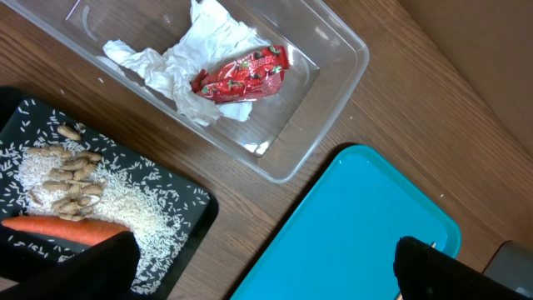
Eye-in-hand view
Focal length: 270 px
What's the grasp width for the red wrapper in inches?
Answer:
1.9 in.
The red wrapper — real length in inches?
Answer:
4.5 in.
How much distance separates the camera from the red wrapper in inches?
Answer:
12.2 in.
